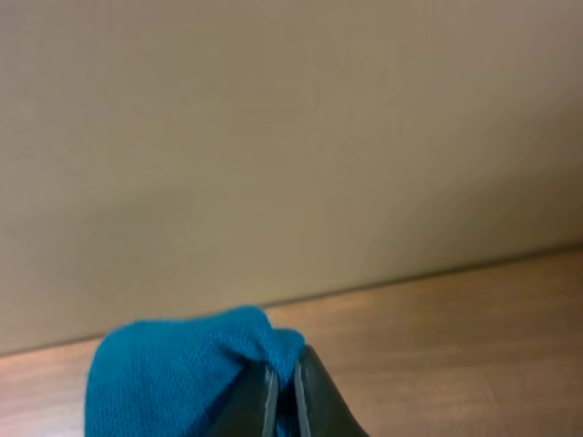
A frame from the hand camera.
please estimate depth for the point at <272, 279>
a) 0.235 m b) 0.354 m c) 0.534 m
c)
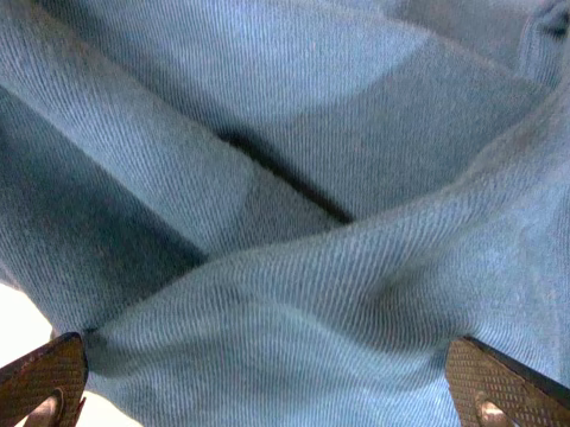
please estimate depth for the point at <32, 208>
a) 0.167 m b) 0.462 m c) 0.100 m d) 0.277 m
c)
